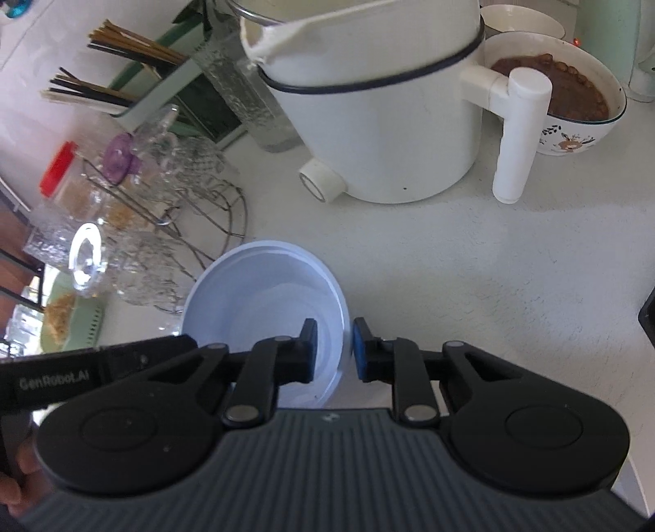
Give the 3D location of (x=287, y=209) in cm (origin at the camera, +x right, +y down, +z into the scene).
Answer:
(-4.4, -4.3, 30.1)

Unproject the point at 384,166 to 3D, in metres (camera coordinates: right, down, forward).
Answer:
(0.041, -0.064, 0.215)

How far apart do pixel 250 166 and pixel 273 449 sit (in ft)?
1.13

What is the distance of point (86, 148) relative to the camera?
301 mm

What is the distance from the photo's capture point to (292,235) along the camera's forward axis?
0.28m

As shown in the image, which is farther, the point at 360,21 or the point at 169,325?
the point at 169,325

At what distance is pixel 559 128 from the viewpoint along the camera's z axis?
0.16 m

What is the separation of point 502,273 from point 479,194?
3.00 inches

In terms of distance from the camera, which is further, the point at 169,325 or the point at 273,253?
the point at 169,325

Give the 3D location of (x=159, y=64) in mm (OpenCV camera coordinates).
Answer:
(-207, -227, 267)

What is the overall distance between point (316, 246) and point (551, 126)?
0.23 meters

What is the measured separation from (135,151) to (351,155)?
20.1 cm

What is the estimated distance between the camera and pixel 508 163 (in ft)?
0.56

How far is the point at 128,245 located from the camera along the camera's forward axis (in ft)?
0.65

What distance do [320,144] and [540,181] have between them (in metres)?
0.20

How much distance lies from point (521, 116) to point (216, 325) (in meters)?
0.23

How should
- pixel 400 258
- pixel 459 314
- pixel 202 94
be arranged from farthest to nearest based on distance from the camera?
pixel 202 94
pixel 400 258
pixel 459 314

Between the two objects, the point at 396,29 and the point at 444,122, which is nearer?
the point at 396,29

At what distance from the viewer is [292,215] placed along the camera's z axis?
0.29 metres

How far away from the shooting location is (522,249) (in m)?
0.21

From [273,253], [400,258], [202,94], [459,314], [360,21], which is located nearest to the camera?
[360,21]

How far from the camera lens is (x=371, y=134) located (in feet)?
0.60

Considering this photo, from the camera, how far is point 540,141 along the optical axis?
19.5cm
